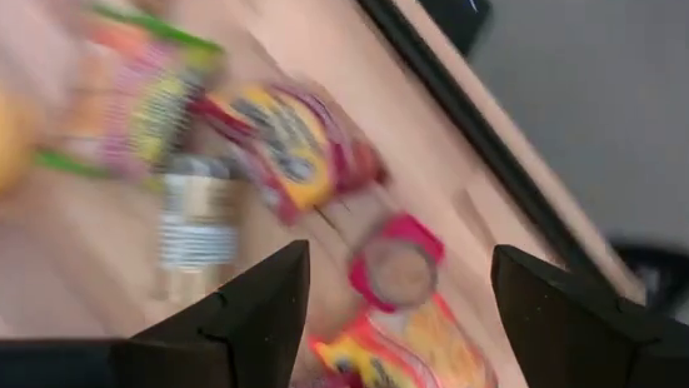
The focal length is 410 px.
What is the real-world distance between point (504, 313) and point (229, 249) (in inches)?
10.32

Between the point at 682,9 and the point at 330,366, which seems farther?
the point at 682,9

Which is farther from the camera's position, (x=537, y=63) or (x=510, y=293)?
(x=537, y=63)

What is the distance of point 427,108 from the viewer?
1.231 feet

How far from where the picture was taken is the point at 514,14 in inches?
48.23

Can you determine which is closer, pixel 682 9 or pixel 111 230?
pixel 111 230

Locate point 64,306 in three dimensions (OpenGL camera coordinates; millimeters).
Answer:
(-240, -96, -359)

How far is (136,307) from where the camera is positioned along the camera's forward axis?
36.1 cm

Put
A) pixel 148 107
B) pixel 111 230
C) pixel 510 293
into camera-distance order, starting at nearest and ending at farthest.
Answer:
pixel 510 293, pixel 148 107, pixel 111 230

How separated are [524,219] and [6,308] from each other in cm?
46.2

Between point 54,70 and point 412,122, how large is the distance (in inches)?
12.61

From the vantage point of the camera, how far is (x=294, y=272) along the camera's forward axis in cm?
8.8

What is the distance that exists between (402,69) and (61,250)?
341 mm

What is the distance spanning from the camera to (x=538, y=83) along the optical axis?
4.004 feet

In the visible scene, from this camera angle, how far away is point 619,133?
121.6 cm

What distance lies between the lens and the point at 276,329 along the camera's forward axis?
79 mm

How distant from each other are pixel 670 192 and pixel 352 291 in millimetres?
1329

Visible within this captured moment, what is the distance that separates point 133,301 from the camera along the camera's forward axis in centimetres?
36.1

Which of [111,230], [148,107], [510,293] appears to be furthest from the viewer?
[111,230]

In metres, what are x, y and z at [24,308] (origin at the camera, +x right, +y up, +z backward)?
(-0.272, -0.097, -0.358)

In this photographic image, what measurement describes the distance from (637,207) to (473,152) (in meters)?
1.16

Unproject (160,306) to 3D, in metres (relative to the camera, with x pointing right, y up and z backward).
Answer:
(-0.160, -0.098, -0.361)

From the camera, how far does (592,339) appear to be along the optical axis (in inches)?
2.55
